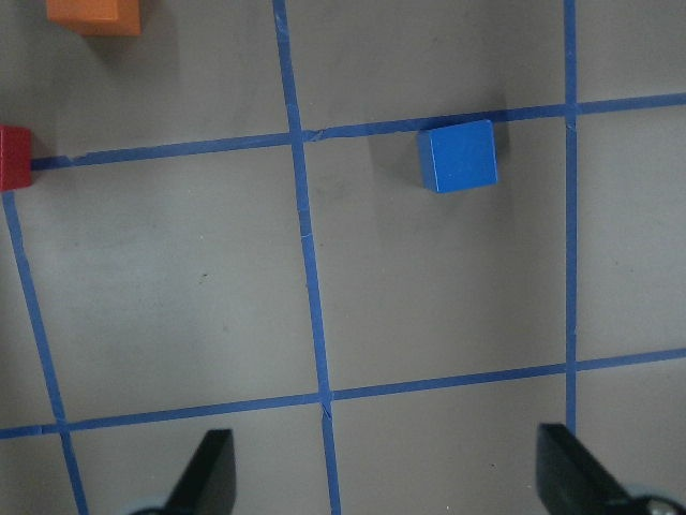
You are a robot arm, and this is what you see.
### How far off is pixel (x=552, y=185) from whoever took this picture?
44.0 cm

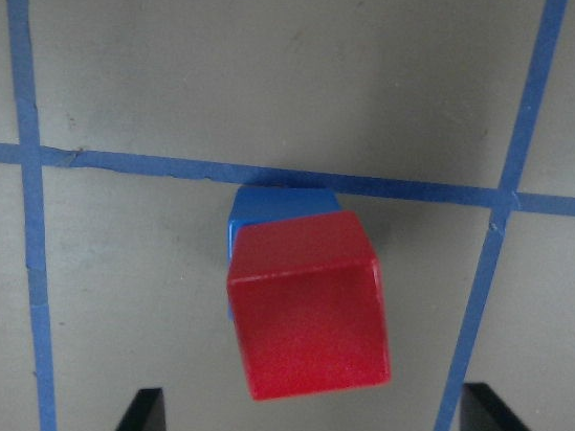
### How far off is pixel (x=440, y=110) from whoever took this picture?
23.2 cm

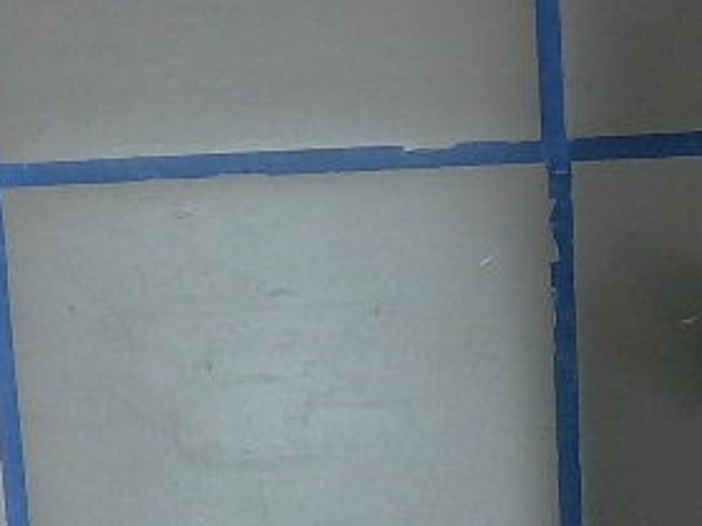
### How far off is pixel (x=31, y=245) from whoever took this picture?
51.4 cm

